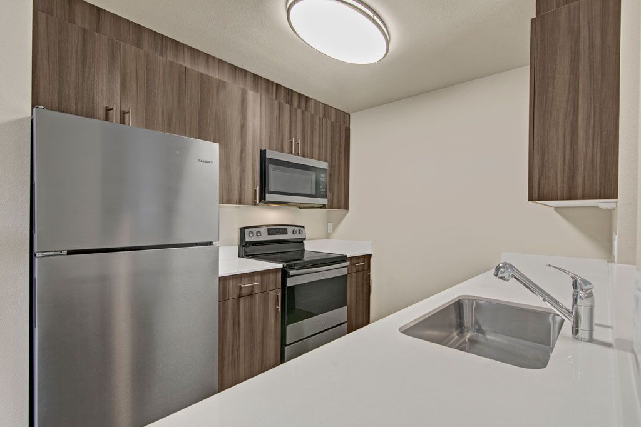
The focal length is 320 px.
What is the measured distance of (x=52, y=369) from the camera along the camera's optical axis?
1265 millimetres

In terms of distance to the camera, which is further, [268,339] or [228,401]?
[268,339]

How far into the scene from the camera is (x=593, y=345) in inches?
36.4

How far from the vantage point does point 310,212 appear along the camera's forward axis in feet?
11.3

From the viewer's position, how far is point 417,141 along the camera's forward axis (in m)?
2.98

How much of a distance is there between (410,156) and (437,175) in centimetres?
33

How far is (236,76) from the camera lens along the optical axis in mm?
2496

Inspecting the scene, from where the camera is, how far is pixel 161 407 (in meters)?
1.59

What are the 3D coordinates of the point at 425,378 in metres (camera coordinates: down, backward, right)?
(0.38, -0.74, 0.24)

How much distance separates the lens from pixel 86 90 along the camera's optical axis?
1.58m

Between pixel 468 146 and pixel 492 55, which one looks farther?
pixel 468 146

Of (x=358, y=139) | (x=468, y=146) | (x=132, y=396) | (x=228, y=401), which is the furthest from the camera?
(x=358, y=139)

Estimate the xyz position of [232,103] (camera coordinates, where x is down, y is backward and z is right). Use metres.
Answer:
(-0.78, -2.29, -0.63)

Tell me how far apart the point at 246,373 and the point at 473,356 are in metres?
1.63

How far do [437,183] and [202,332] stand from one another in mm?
2213

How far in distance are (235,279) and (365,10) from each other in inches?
66.2

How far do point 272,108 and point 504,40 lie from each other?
167 cm

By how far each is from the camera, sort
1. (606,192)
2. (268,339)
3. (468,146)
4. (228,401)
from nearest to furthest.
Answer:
(228,401), (606,192), (268,339), (468,146)

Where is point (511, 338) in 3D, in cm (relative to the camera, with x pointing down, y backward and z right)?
(53, -137, 81)

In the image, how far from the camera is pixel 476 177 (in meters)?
2.65

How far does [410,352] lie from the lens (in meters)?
0.88

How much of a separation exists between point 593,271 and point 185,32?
3.03 meters

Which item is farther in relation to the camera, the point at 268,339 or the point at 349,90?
the point at 349,90
